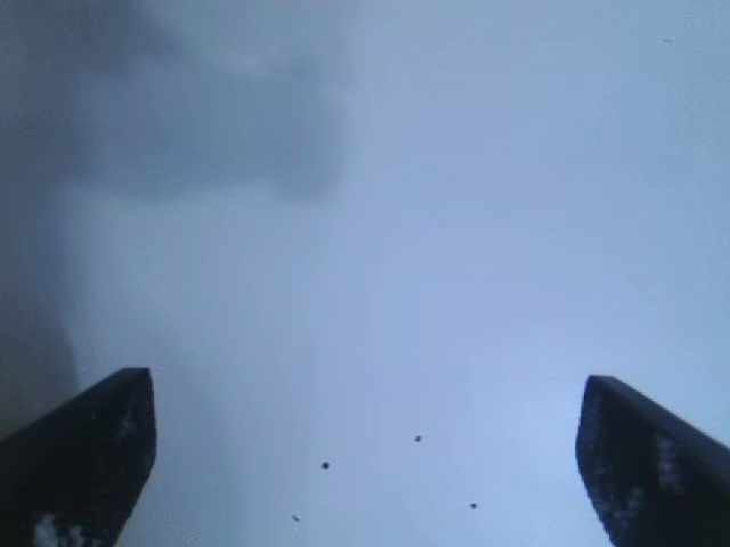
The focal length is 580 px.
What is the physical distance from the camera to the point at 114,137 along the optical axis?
0.274m

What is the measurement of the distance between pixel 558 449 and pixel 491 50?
202 millimetres

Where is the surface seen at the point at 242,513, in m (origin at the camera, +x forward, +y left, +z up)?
(0.294, 0.063, -0.126)

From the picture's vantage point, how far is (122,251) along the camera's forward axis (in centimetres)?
27.6

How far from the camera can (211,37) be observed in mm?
277

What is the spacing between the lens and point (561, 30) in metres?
0.290

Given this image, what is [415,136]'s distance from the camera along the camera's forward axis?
0.286m

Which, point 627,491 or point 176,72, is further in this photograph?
point 176,72

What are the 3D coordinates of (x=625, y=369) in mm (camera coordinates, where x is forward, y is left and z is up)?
(299, -130, -55)

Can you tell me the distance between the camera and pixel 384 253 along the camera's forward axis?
11.38 inches

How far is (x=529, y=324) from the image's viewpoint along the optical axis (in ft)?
0.970

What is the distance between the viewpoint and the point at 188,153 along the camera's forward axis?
0.908 ft

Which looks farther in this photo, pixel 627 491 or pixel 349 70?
pixel 349 70

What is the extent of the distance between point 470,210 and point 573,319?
76mm

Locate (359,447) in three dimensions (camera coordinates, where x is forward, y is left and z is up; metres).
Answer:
(0.295, 0.005, -0.094)

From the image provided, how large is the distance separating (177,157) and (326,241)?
8.0 cm

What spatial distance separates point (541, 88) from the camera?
0.287 meters

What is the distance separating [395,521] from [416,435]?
0.146ft

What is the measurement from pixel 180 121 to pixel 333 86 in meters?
0.074

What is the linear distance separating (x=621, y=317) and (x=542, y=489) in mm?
95
